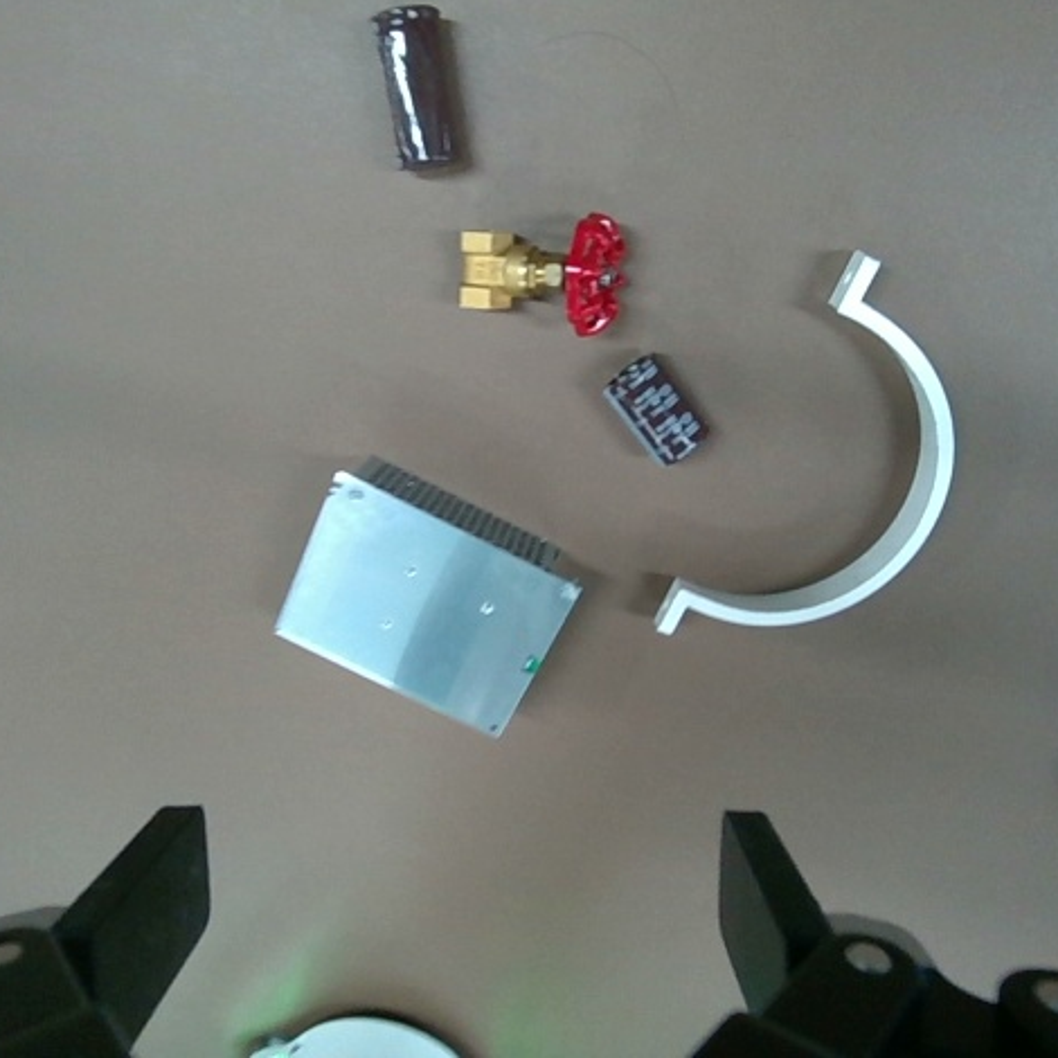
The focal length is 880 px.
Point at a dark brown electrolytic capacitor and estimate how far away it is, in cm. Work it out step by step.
Pixel: (422, 86)
Edge pixels: (388, 94), (445, 83)
Span in the image = √((445 − 388)² + (94 − 83)²) = 58 px
Actual span ≈ 2.5 cm
Distance from the camera = focal length × actual span / span in the image = 880 × 2.5 / 58 = 37.9 cm
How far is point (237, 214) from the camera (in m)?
0.418
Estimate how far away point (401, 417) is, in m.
0.444
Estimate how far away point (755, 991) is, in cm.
12.6
